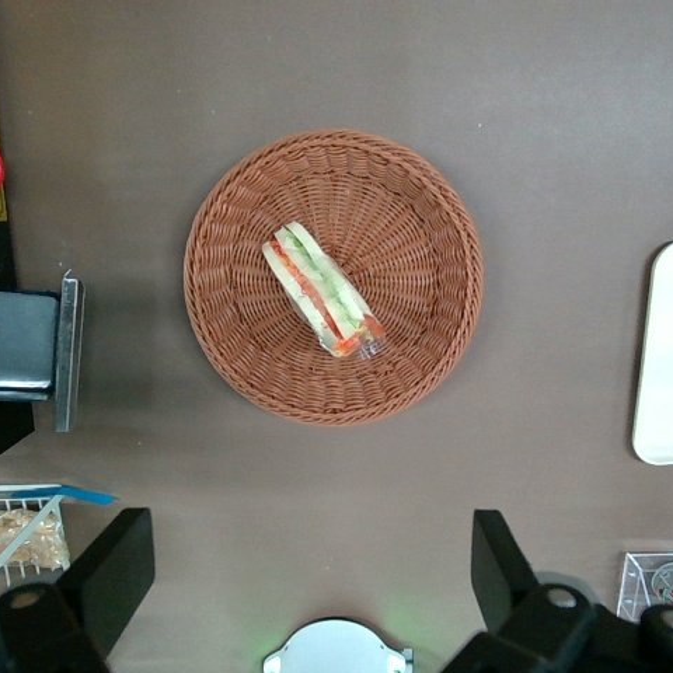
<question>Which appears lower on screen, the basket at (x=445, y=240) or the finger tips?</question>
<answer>the finger tips</answer>
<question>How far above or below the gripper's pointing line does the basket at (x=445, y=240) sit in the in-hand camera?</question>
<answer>9.1 centimeters up</answer>
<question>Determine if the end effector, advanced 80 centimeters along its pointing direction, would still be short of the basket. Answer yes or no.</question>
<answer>no</answer>
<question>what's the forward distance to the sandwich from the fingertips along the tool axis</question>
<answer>34.4 centimeters</answer>
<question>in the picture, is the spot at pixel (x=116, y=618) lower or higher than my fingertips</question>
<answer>lower</answer>
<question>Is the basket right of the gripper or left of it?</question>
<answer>right</answer>
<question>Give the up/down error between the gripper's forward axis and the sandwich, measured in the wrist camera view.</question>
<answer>4.5 centimeters up</answer>
